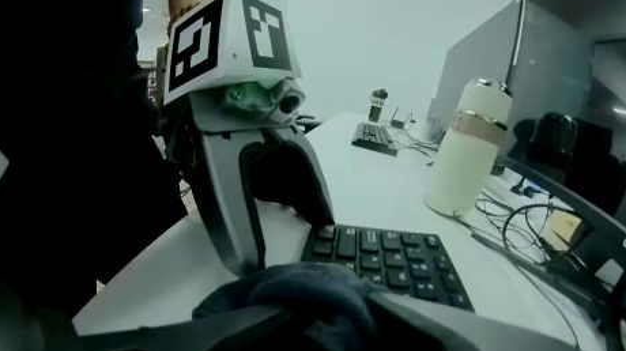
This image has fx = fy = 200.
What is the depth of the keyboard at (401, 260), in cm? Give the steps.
Real size: about 12.7 cm
Edge pixels: (307, 238), (456, 274)
Size in pixels = sqrt((456 - 307)^2 + (274 - 238)^2) = 153 px
Distance = focal length * real size / size in pixels = 200 * 12.7 / 153 = 16.6 cm
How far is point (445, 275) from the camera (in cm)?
14.4
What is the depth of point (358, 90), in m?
2.012
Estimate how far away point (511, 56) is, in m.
0.297
